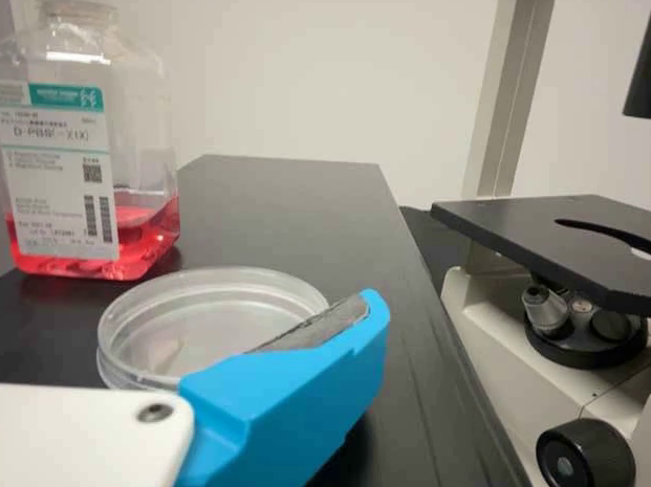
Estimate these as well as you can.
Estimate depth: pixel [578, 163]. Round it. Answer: 41 inches
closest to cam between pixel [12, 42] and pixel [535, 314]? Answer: pixel [12, 42]
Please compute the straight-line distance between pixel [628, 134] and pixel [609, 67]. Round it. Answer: 6 inches
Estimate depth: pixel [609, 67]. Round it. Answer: 38 inches
